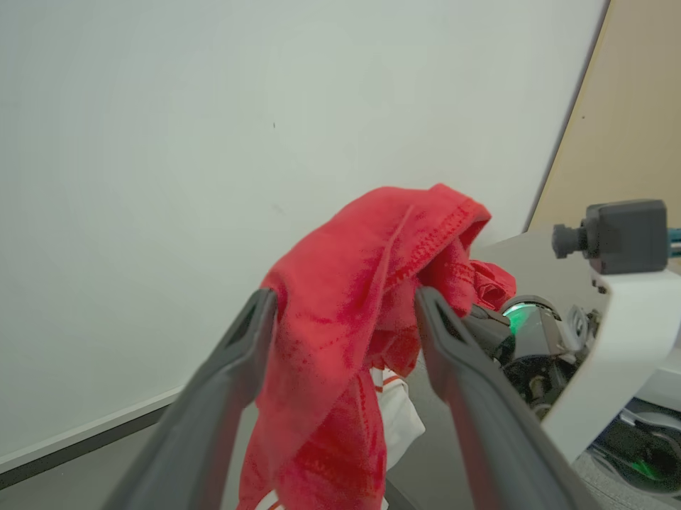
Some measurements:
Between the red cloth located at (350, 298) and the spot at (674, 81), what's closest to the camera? red cloth located at (350, 298)
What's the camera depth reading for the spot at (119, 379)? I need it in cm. 61.1
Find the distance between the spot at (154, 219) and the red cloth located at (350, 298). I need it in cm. 54.4
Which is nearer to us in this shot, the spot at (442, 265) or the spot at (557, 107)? spot at (442, 265)
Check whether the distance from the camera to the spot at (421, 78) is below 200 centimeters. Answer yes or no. yes
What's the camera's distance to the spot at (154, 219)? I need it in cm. 55.5
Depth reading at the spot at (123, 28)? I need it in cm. 44.3
